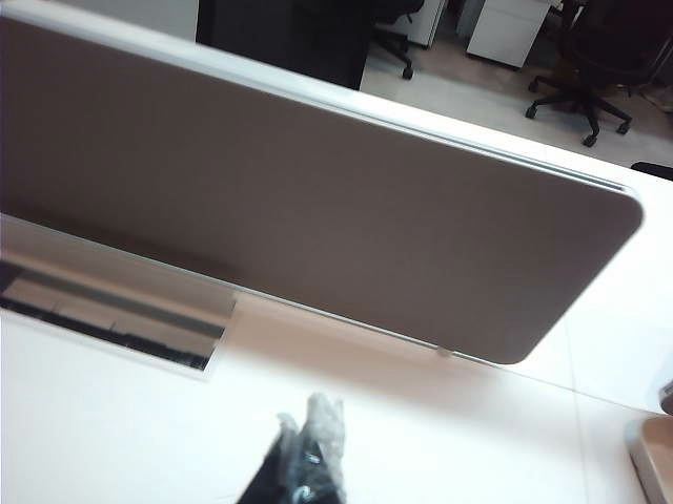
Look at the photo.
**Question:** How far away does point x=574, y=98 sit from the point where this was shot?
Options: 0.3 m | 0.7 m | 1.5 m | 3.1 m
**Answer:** 3.1 m

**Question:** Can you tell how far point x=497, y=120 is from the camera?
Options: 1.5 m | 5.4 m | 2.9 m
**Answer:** 2.9 m

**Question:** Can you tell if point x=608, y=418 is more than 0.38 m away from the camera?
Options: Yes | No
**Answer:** Yes

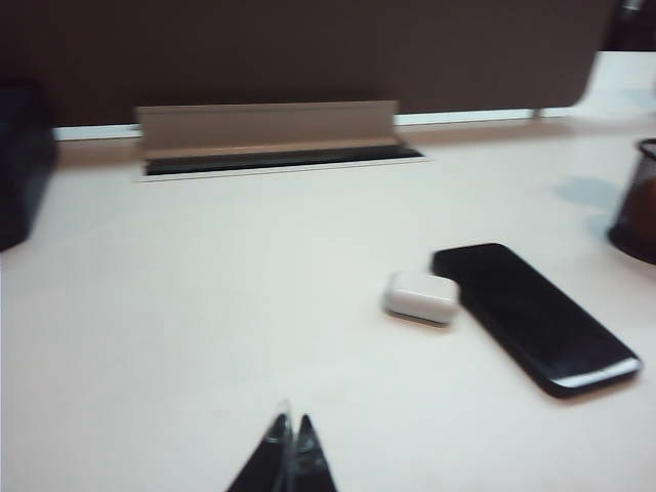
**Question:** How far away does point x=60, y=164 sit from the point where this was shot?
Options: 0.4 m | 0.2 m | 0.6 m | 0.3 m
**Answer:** 0.6 m

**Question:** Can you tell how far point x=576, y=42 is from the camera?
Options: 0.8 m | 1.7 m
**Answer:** 0.8 m

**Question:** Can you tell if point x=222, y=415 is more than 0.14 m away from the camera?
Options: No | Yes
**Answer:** Yes

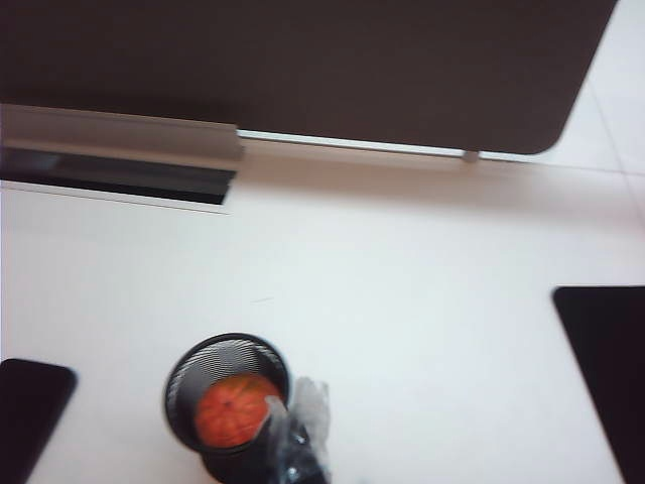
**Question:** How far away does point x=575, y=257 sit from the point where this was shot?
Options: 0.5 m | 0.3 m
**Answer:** 0.5 m

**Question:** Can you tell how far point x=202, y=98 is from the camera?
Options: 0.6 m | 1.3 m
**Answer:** 0.6 m

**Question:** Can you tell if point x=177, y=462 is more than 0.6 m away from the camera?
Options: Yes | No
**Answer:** No

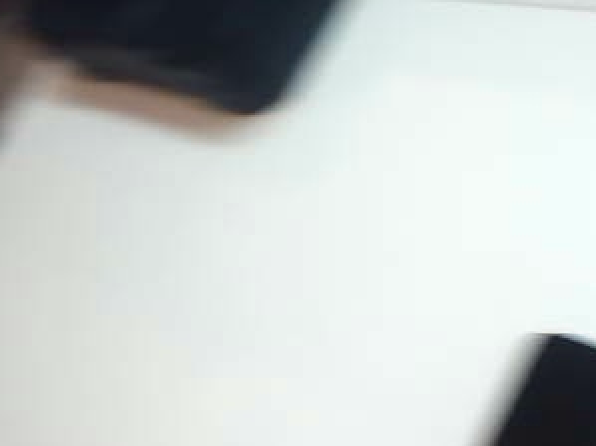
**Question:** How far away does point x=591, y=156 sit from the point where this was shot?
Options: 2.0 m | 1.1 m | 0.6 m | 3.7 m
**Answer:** 0.6 m

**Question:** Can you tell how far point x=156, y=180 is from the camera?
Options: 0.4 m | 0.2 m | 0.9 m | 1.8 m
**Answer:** 0.9 m

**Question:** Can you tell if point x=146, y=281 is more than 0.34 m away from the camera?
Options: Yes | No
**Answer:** Yes

